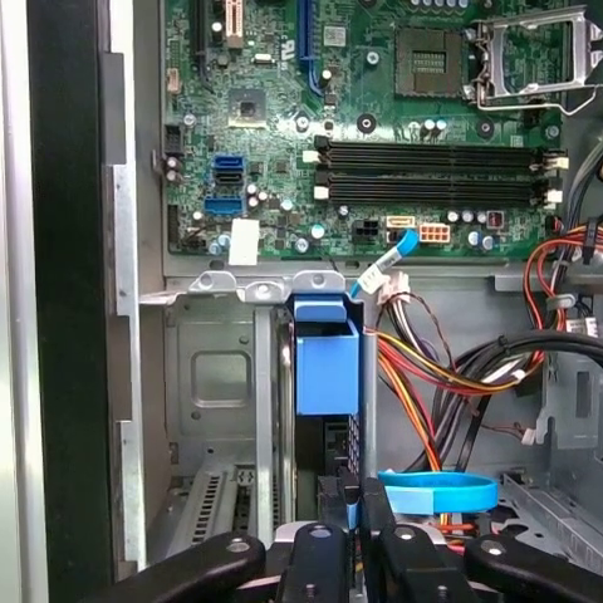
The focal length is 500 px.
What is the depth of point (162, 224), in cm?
29.4
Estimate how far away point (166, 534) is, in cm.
23.4
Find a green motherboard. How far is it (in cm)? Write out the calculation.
Pixel: (323, 122)
Endpoints: (166, 129), (559, 129)
Size in the image = 559 - 166 = 393 px
Actual size ≈ 24.2 cm
Distance from the camera = focal length * actual size / size in the image = 500 * 24.2 / 393 = 30.8 cm
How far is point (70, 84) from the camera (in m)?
0.137
